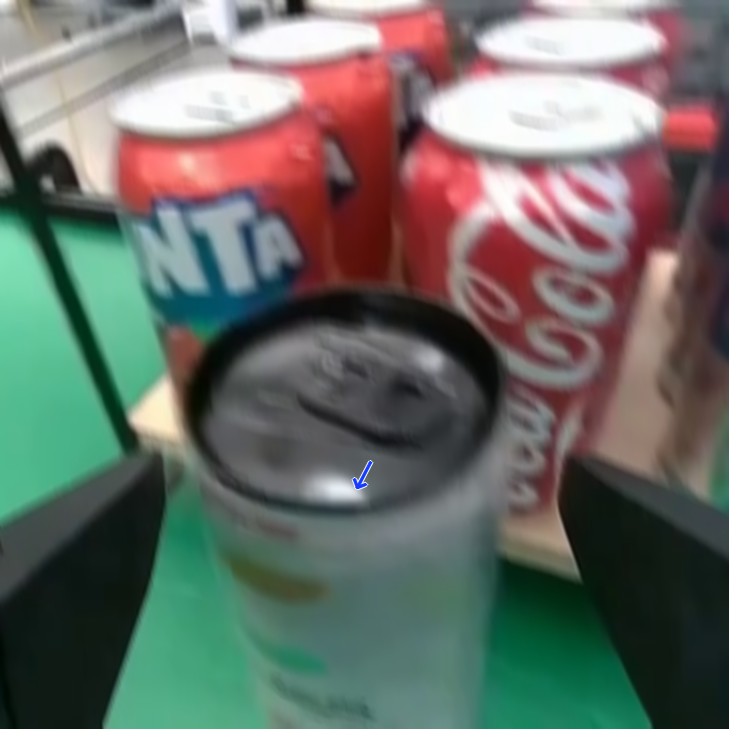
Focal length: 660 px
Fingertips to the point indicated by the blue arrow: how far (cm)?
About 2.0 cm

